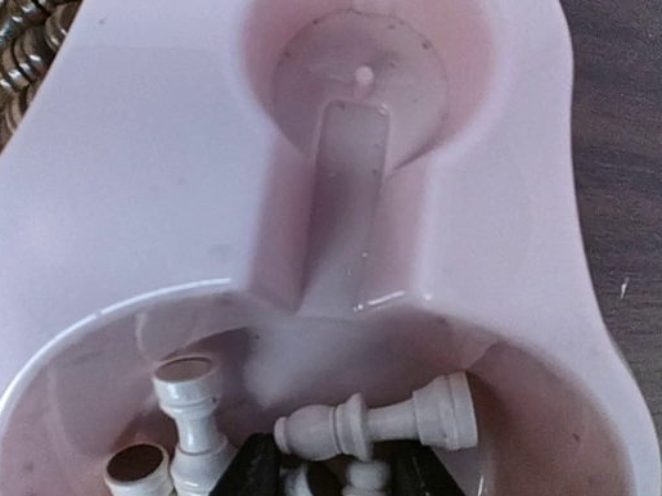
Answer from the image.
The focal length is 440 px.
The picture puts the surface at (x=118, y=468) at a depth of 8 cm.
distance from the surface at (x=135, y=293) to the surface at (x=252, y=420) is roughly 5 cm
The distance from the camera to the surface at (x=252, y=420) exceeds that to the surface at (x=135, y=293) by 4 cm.
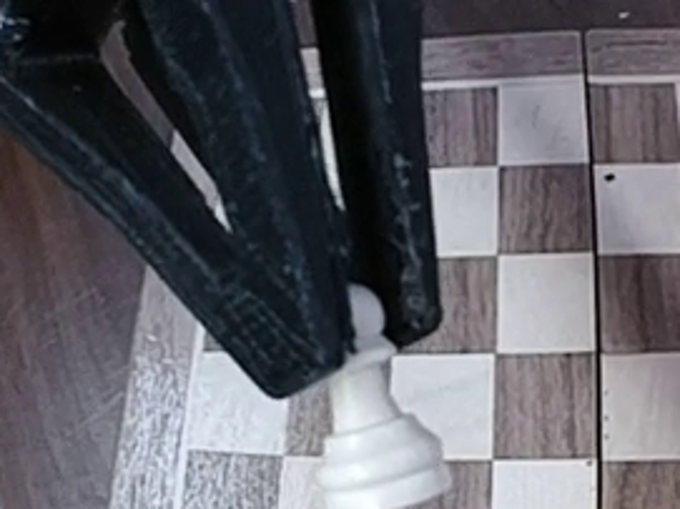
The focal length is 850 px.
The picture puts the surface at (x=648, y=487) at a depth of 21 cm.
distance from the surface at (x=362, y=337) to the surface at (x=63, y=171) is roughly 5 cm
